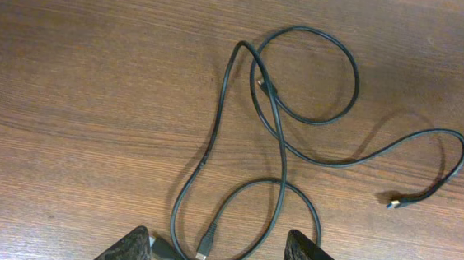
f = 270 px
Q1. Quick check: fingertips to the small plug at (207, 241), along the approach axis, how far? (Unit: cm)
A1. 17.2

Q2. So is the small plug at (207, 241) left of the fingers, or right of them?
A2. left

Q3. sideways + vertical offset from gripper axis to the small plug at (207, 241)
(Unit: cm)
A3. left 1.9 and down 17.4

